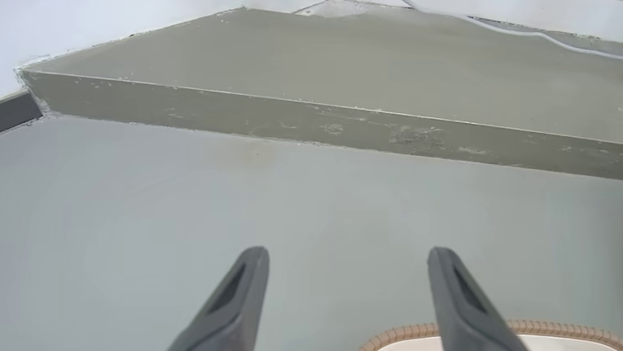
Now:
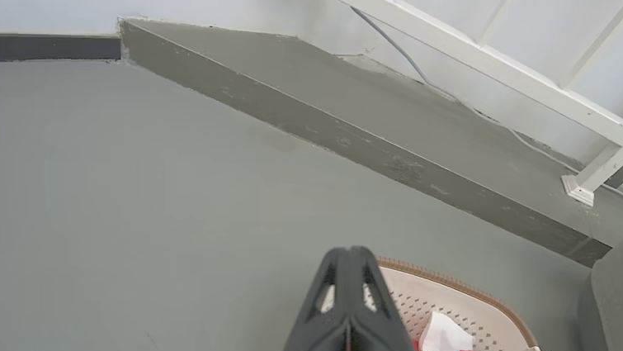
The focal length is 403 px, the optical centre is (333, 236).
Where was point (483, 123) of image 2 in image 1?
[507, 37]
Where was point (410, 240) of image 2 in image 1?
[450, 234]
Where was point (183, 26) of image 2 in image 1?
[97, 48]
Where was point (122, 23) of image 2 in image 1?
[22, 74]
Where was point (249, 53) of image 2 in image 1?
[186, 53]
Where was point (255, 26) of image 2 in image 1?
[185, 13]
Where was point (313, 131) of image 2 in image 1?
[293, 127]
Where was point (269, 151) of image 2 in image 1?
[245, 173]
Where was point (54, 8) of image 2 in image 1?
out of view
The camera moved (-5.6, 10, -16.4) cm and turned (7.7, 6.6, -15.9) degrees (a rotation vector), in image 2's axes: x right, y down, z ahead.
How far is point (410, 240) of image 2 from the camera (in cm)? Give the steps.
Same point in image 1: (450, 234)
Lens distortion: small
Corrected for the turn = (450, 234) rotated by (-7.7, -6.6, 15.9) degrees = (392, 313)
Disparity in y = 313 − 240 = 73 px
Pixels from centre = 313 − 236 = 77 px
Depth = (focal length × move down − pixels from centre × move ahead) ÷ disparity = (403 × 10 − 77 × (-16.4)) ÷ 73 = (4030 − (-1262.8)) ÷ 73 = 5292.8 ÷ 73 = 72.5 cm
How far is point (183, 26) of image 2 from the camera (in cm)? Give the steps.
Same point in image 1: (97, 48)
Lens distortion: small
Corrected for the turn = (97, 48) rotated by (-7.7, -6.6, 15.9) degrees = (104, 37)
Disparity in x = 104 − 183 = -79 px
Pixels from centre = 104 − 333 = -229 px
Depth = (focal length × move right − pixels from centre × move ahead) ÷ disparity = (403 × (-5.6) − (-229) × (-16.4)) ÷ (-79) = (-2256.8 − 3755.6) ÷ (-79) = -6012.4 ÷ (-79) = 76.1 cm
